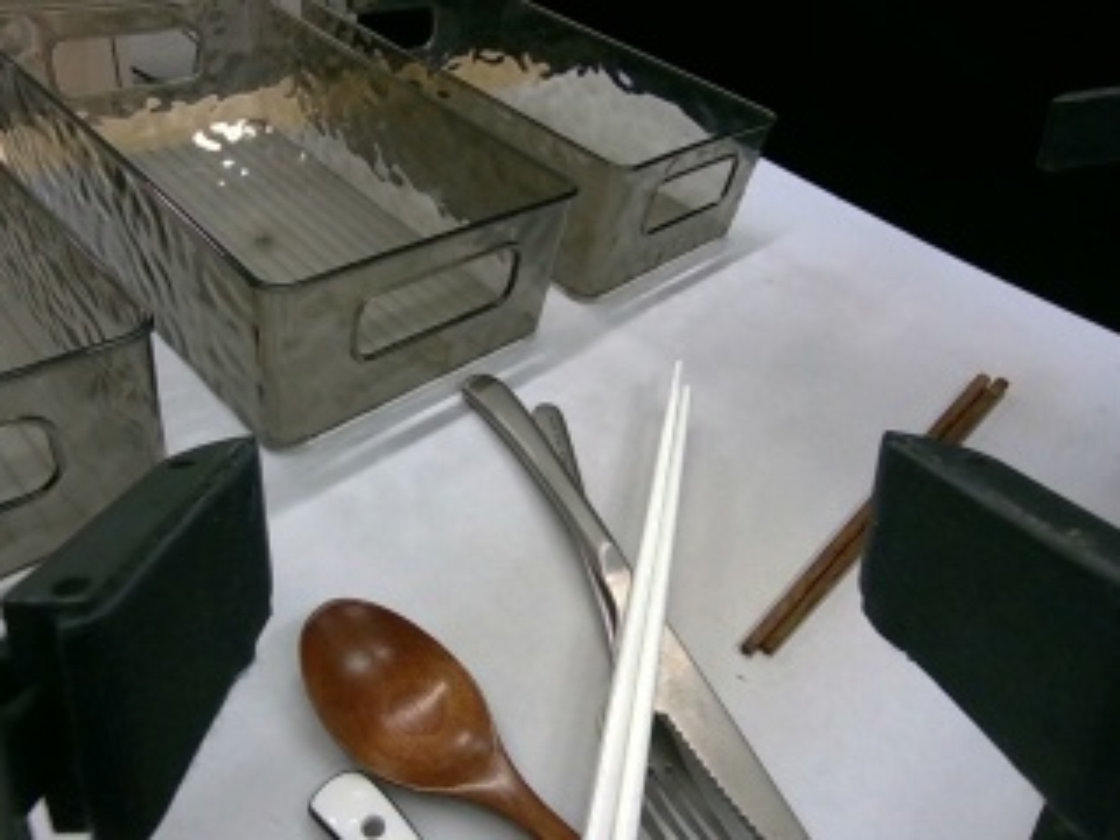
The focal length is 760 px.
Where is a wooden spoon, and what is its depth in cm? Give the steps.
Pixel: (390, 691)
Edge pixels: (391, 779), (478, 692)
Size in the image = √((478 − 391)² + (779 − 692)²) = 123 px
Physical size ≈ 3.3 cm
Distance from the camera = focal length × physical size / size in the image = 760 × 3.3 / 123 = 20.4 cm
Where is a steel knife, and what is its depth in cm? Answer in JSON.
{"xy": [701, 722], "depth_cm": 22.4}
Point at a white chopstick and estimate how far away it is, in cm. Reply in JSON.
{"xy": [635, 677], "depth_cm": 23.3}
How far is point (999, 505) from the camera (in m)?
0.076
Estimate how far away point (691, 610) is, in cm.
27.1
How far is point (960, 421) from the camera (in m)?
0.375
